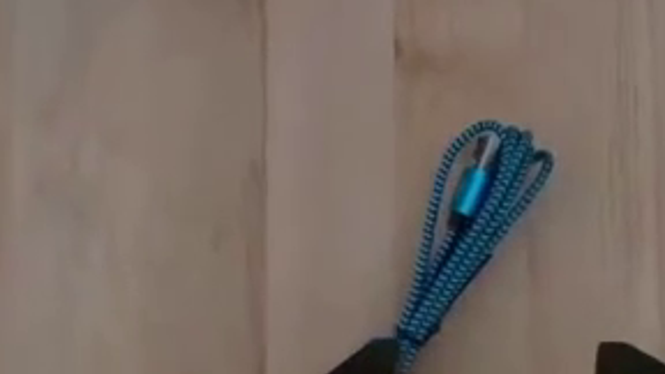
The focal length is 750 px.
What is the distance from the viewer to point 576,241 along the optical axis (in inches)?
10.23

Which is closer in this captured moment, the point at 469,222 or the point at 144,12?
the point at 469,222

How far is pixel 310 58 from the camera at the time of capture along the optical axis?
28.1 cm

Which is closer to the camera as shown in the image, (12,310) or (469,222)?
(469,222)

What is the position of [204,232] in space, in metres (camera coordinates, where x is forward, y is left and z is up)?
(0.275, 0.045, -0.017)

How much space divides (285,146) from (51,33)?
9.5 centimetres

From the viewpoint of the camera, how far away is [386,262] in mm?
266

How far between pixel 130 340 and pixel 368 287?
86 mm

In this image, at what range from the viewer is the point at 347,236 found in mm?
269

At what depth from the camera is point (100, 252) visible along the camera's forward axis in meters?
0.278

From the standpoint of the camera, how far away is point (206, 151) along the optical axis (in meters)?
0.280

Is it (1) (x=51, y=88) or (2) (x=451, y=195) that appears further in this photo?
(1) (x=51, y=88)

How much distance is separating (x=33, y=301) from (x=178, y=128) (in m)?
0.080

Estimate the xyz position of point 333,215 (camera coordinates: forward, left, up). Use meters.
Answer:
(0.271, -0.001, -0.011)

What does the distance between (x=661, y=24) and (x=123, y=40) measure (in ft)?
0.648

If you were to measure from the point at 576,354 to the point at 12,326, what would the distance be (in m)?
0.200

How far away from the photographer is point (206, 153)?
28.0cm

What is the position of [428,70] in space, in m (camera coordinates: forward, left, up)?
(0.275, -0.036, 0.042)

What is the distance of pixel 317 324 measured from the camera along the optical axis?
0.266 m

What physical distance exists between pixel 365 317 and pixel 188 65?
0.366 ft

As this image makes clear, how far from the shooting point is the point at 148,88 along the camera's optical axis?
286 mm
